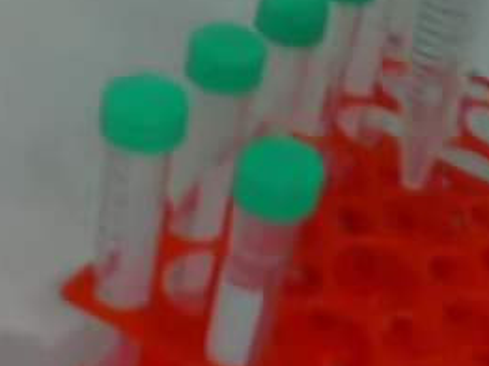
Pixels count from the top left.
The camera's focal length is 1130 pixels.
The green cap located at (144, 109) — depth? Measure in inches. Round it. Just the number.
10
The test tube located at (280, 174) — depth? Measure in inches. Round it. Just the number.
10
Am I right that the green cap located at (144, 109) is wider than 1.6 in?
no
